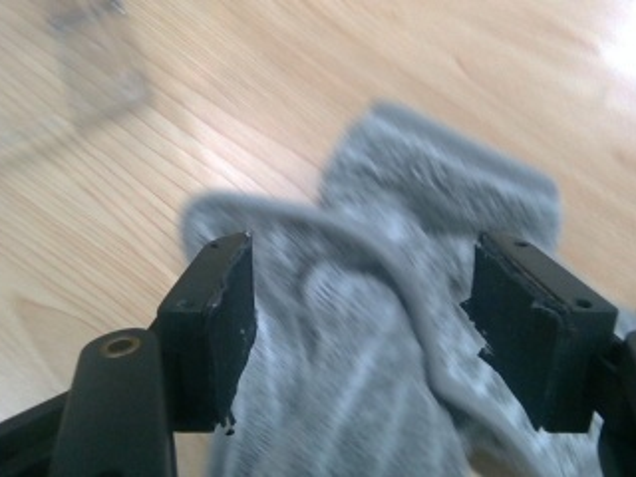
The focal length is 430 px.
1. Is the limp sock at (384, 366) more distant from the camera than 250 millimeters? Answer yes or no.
no
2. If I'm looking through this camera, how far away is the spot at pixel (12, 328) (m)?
Depth: 0.191 meters.
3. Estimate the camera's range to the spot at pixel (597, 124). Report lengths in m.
0.212 meters from the camera.
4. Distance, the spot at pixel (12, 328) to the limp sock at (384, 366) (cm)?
My estimate is 16.3 centimeters.
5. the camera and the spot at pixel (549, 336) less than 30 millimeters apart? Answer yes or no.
no
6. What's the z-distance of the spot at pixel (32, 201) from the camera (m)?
The camera is 0.214 meters from the spot at pixel (32, 201).
